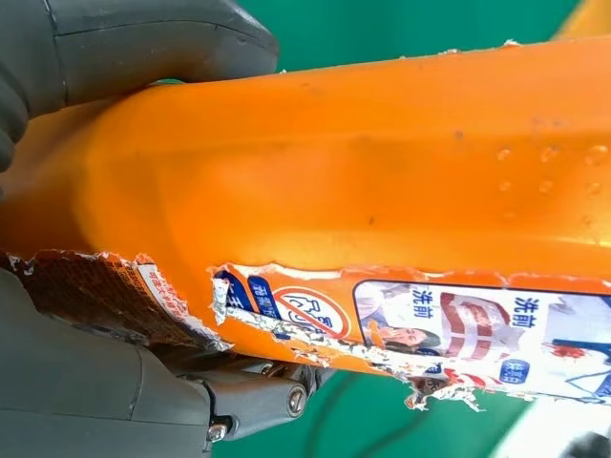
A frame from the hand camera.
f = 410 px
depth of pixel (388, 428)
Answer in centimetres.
Approximately 37 cm.

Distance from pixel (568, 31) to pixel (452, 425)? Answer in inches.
Around 16 in, point to point.

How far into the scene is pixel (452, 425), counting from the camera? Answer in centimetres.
It's 42 cm away.

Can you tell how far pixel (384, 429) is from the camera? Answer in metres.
Its depth is about 0.37 m.

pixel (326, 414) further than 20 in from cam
no

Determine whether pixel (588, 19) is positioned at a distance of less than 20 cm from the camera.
no

